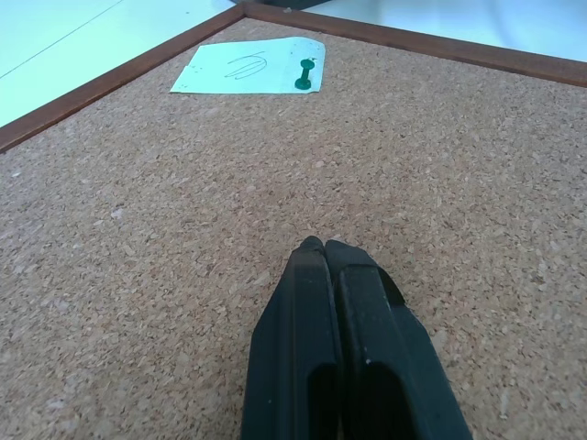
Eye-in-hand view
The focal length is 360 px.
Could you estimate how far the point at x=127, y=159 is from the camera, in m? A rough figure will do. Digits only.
0.15
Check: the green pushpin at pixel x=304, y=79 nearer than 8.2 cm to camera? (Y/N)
N
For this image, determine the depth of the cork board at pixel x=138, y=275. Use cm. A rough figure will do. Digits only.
11
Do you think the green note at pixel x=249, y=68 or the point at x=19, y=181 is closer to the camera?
point at x=19, y=181
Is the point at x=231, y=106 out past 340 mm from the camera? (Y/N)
N
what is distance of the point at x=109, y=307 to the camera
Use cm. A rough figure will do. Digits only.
11
